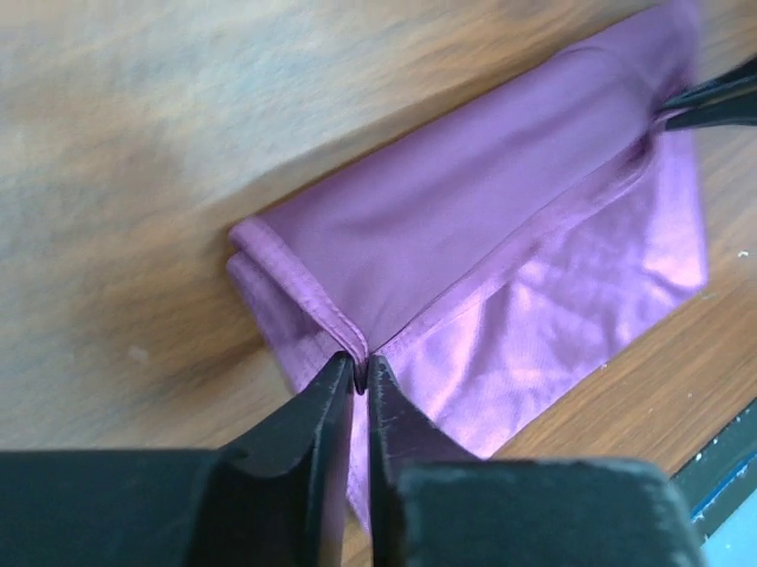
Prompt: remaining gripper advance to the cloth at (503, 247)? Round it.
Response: 3 inches

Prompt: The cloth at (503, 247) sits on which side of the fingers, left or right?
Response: right

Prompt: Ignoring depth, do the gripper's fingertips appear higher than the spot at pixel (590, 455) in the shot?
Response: yes

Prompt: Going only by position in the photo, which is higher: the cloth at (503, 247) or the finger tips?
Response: the cloth at (503, 247)

